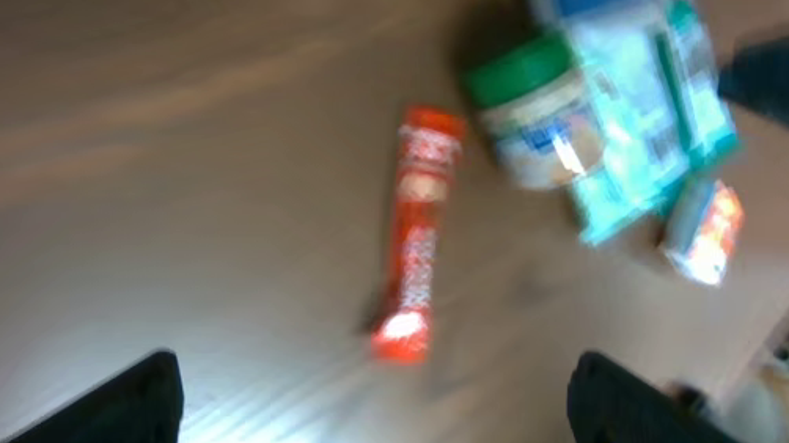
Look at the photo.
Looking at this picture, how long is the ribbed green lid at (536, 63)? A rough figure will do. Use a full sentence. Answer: The estimate for the length of the ribbed green lid at (536, 63) is 0.06 m.
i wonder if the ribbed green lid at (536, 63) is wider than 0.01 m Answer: yep
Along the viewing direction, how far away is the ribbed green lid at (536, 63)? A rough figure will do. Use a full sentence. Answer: The ribbed green lid at (536, 63) appears at a camera distance of 0.29 m.
